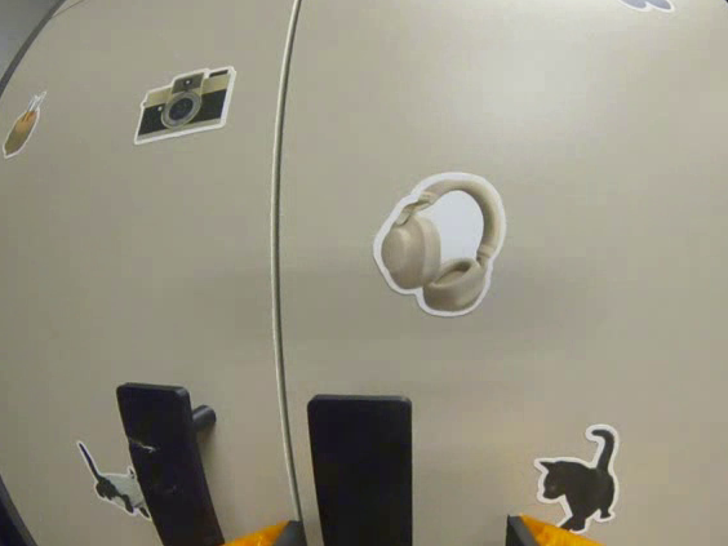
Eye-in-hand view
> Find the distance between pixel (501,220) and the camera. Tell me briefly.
Depth: 13.7 cm.
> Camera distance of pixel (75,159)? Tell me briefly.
About 17.2 cm.
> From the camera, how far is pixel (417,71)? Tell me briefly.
The camera is 14.6 cm from pixel (417,71).
